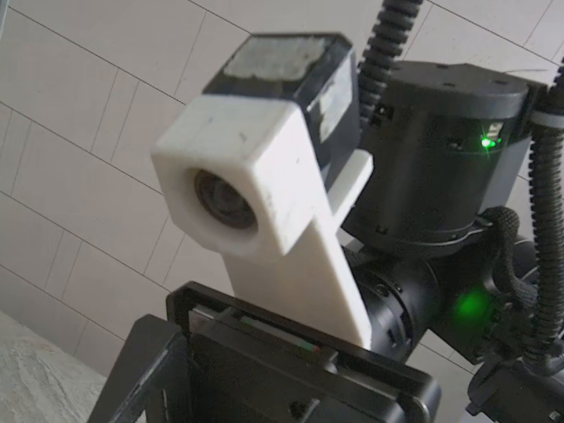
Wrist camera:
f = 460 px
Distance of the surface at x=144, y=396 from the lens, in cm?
about 13.6 cm

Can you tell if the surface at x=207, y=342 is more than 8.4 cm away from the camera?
yep

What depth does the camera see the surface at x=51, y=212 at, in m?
about 0.722 m

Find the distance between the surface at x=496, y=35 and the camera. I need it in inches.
about 25.7 in

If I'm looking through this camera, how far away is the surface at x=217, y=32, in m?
about 0.667 m

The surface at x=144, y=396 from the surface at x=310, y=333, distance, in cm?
about 5.9 cm

